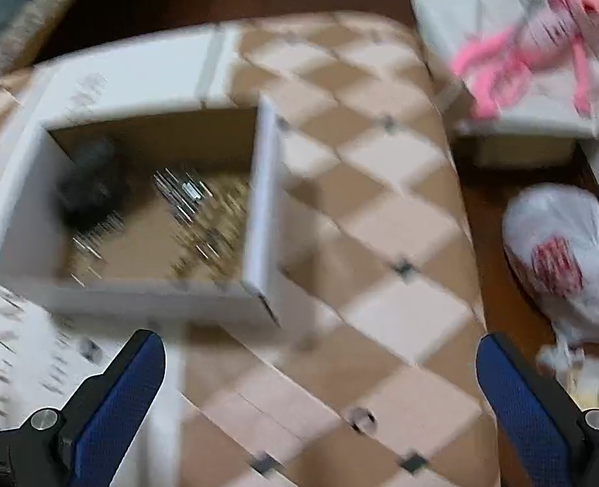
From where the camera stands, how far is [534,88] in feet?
2.07

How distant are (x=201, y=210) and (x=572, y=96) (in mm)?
725

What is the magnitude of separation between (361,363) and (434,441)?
64 mm

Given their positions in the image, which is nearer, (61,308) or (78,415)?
(78,415)

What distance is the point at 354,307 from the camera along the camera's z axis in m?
0.24

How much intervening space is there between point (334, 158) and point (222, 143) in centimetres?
8.2

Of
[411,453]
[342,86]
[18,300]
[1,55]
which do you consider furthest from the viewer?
[1,55]

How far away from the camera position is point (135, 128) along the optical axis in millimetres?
247

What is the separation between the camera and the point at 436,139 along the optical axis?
28.7 centimetres

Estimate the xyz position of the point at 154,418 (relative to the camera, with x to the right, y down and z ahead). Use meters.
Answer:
(-0.089, 0.108, 0.218)

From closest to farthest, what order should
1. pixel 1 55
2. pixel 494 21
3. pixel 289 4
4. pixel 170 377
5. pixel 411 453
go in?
1. pixel 411 453
2. pixel 170 377
3. pixel 1 55
4. pixel 494 21
5. pixel 289 4

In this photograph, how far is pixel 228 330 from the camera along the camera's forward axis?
23.9cm

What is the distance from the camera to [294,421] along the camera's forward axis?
0.698 feet

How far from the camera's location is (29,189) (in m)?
0.23

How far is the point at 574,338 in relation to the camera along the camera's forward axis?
0.58 metres

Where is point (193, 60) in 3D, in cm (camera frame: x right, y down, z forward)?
(-10.6, -17.8, 35.6)

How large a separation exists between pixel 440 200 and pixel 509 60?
0.58 m

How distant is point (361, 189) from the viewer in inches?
10.76

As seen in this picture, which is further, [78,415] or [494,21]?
[494,21]

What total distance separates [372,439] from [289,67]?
303 millimetres

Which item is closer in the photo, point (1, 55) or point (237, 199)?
point (237, 199)

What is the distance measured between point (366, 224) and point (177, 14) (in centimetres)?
127.4

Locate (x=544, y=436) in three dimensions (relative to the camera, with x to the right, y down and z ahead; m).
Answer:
(0.051, 0.042, 0.067)
